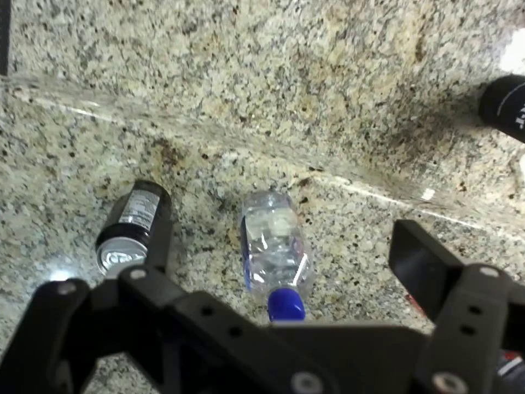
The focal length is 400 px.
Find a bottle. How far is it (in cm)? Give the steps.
Location: (274, 248)
Edge pixels: (243, 259), (309, 253)
Span in the image = sqrt((309 - 243)**2 + (259 - 253)**2) = 66 px
Real span ~ 6.3 cm
Distance from the camera = focal length * real span / span in the image = 400 * 6.3 / 66 = 38.2 cm
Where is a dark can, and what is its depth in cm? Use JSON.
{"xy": [138, 229], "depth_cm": 38.2}
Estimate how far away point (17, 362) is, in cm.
8.3
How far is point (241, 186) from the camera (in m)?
0.480
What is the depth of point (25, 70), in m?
0.539
